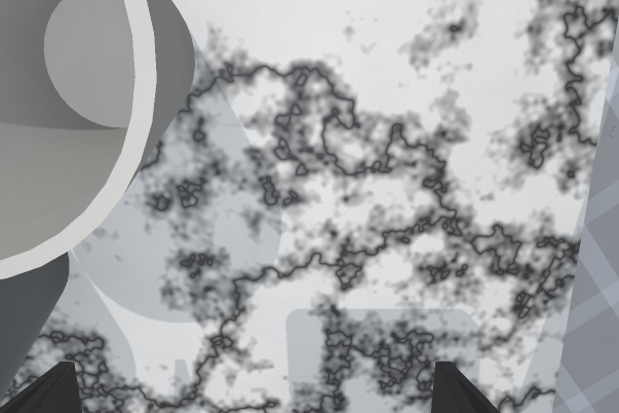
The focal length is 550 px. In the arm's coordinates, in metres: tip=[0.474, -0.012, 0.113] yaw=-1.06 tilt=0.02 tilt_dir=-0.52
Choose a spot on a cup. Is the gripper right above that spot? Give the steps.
Cup: at (60, 119)
Going straight down, the gripper lands at: (265, 275)
Error right in the picture: about -0.059 m
Error up in the picture: about 0.056 m
Picture right, in the arm's axes = (cos(yaw), sin(yaw)) = (cos(-1.06), sin(-1.06)) = (0.489, -0.872)
Picture up, in the arm's axes = (-sin(yaw), cos(yaw)) = (0.872, 0.489)
Move = error right * picture right + error up * picture up = -0.059 * (0.489, -0.872) + 0.056 * (0.872, 0.489) = (0.020, 0.079) m
Goal = tip + move = (0.474, -0.012) + (0.020, 0.079) = (0.494, 0.067) m
Length of the move = sqrt(0.020^2 + 0.079^2) = 0.081 m
Lined up (within 0.02 m)? 0.081 >= 0.02, so no
